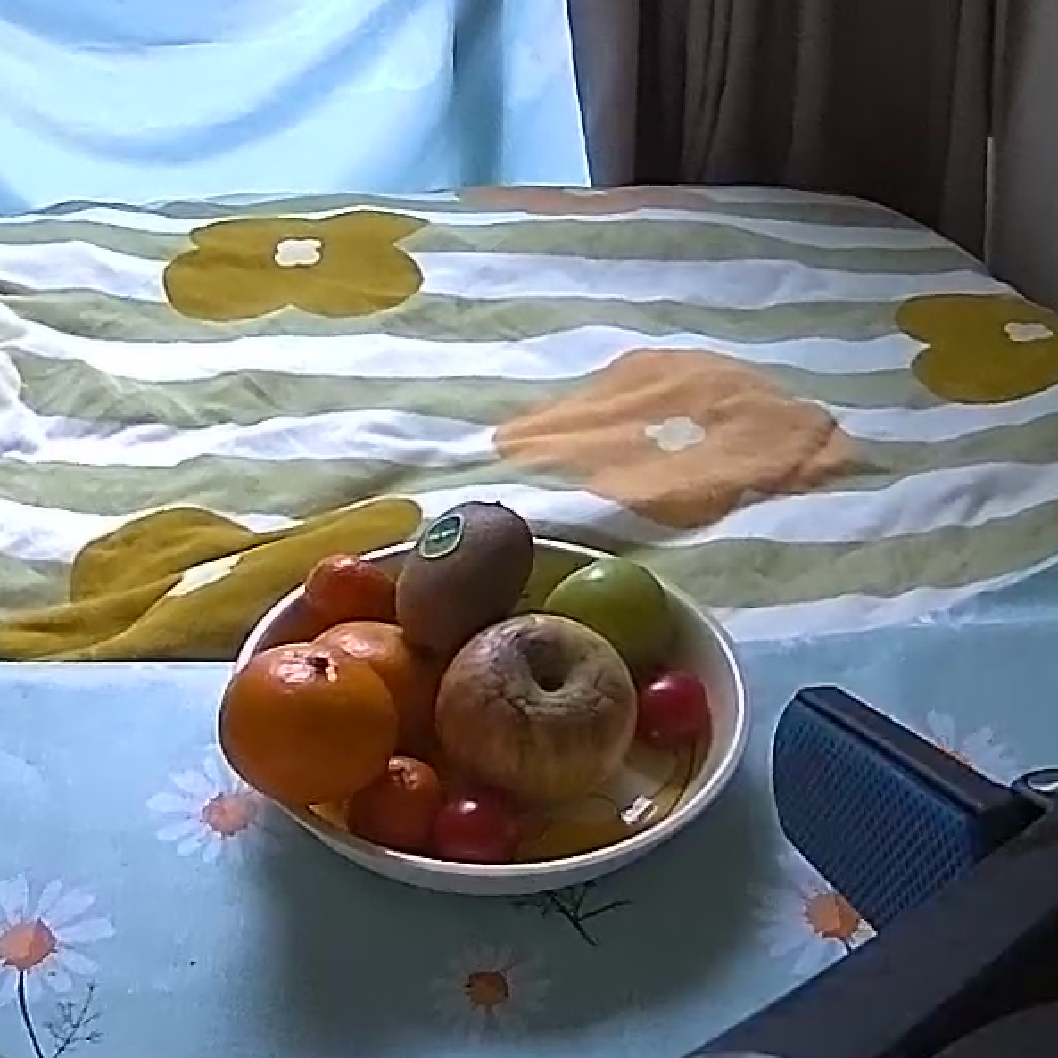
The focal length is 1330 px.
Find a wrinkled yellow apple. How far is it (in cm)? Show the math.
Position in the image: (539, 703)
Opposite edges: (450, 663), (626, 758)
Size in the image = sqrt((626 - 450)^2 + (758 - 663)^2) = 200 px
Actual size: about 7.1 cm
Depth = focal length * actual size / size in the image = 1330 * 7.1 / 200 = 47.2 cm
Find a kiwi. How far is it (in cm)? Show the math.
Position in the image: (464, 578)
Opposite edges: (398, 621), (527, 525)
Size in the image = sqrt((527 - 398)^2 + (621 - 525)^2) = 161 px
Actual size: about 6.1 cm
Depth = focal length * actual size / size in the image = 1330 * 6.1 / 161 = 50.4 cm
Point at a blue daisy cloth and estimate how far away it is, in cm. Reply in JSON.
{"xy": [116, 882], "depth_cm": 45.5}
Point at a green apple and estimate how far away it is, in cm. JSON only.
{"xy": [616, 609], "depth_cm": 51.5}
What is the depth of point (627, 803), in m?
0.47
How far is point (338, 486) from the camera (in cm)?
102.0
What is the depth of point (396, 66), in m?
1.75
